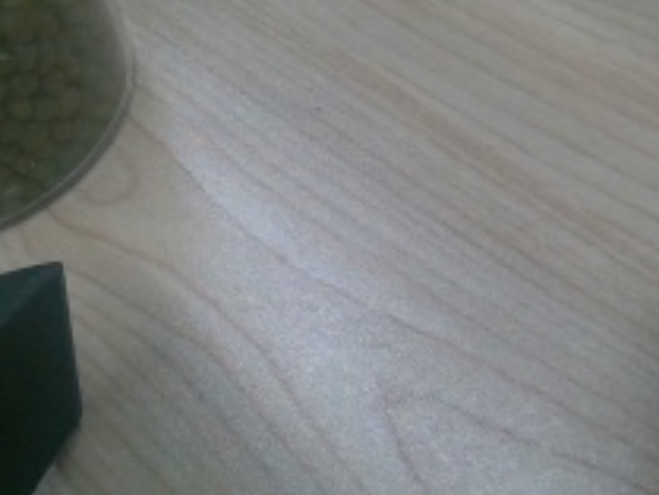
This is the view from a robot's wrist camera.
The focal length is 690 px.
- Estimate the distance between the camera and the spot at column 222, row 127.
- 10.2 cm
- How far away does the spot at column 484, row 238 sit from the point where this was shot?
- 9.2 cm
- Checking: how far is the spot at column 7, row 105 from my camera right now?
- 8.2 cm
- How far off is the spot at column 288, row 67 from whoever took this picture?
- 10.7 cm
